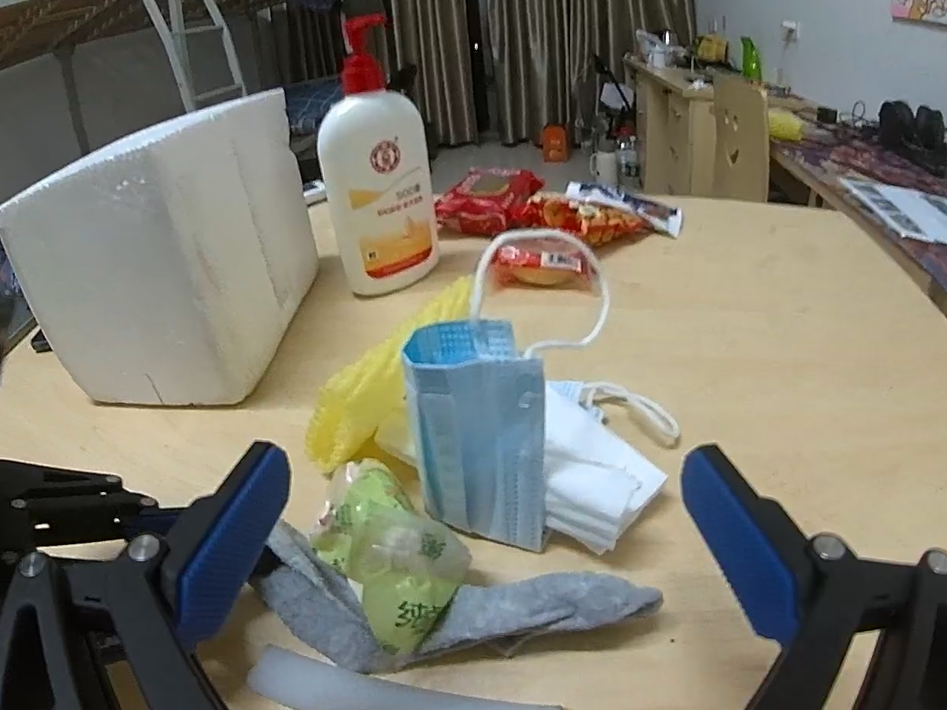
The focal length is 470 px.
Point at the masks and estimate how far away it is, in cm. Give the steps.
Position in the image: (484, 433)
Endpoints: (415, 441), (545, 431)
Apparent size = sqrt((545 - 415)**2 + (441 - 431)**2) = 130 px
Real size ~ 4.3 cm
Distance = focal length * real size / apparent size = 470 * 4.3 / 130 = 15.5 cm
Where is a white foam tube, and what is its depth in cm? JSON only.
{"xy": [406, 701], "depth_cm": 11.4}
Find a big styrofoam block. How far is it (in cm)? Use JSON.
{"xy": [161, 265], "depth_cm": 19.7}
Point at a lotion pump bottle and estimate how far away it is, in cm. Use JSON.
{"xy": [379, 188], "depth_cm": 30.4}
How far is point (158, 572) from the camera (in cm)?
5.8
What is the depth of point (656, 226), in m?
0.396
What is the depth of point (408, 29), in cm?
312.8
